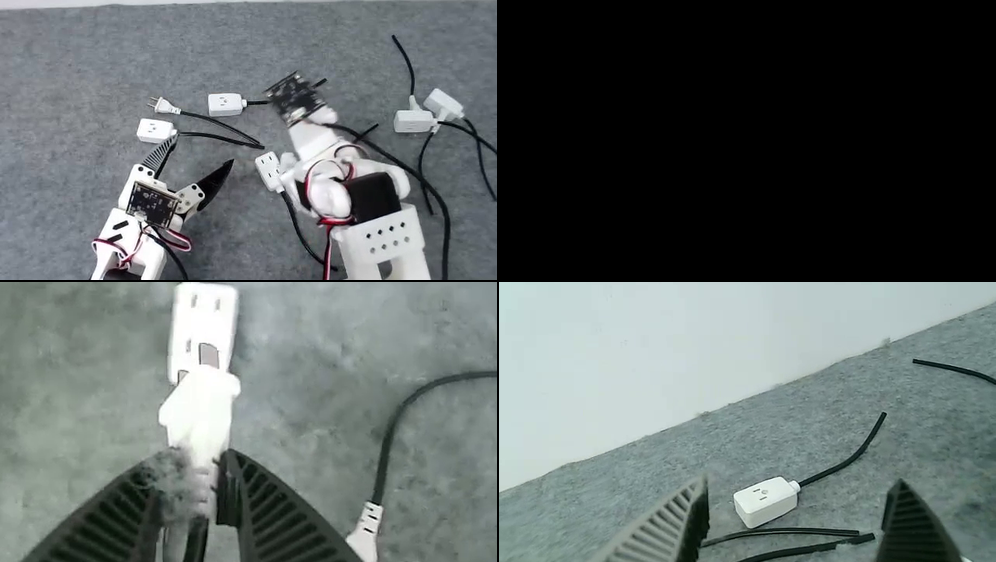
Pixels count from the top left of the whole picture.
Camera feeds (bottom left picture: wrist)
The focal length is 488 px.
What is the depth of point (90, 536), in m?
0.095
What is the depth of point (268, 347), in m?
0.263
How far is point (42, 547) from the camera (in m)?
0.090
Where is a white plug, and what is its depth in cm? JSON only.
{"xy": [202, 408], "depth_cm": 13.7}
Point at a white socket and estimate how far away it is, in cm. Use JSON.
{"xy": [204, 326], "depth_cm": 24.0}
